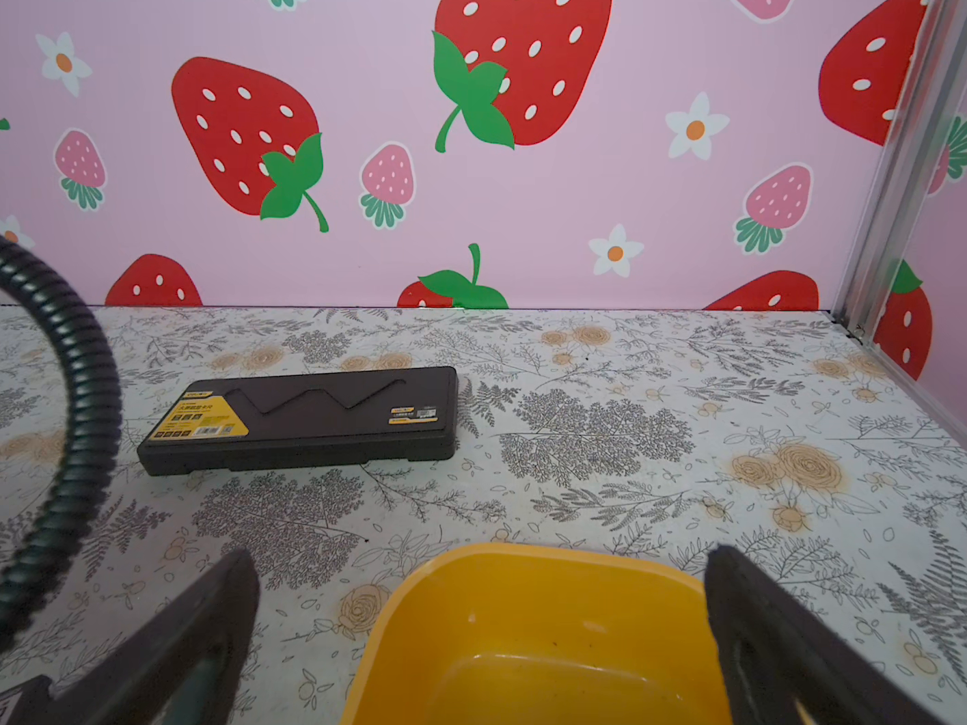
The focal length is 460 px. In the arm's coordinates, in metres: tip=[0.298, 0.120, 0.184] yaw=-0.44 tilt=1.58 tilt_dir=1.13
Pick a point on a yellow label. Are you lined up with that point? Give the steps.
Yellow label: at (197, 419)
Spot straight below the gripper: below the picture
Error right in the picture ≈ -0.240 m
Error up in the picture ≈ 0.243 m
Picture right, in the arm's axes = (cos(yaw), sin(yaw)) = (cos(-0.44), sin(-0.44)) = (0.905, -0.426)
Picture up, in the arm's axes = (-sin(yaw), cos(yaw)) = (0.426, 0.905)
Move = error right × picture right + error up × picture up = -0.240 × (0.905, -0.426) + 0.243 × (0.426, 0.905) = (-0.114, 0.322) m
New position = tip + move = (0.298, 0.120) + (-0.114, 0.322) = (0.184, 0.442) m
Distance to move = √((-0.114)² + 0.322²) = 0.342 m
Lined up (within 0.02 m)? 0.342 ≥ 0.02, so no
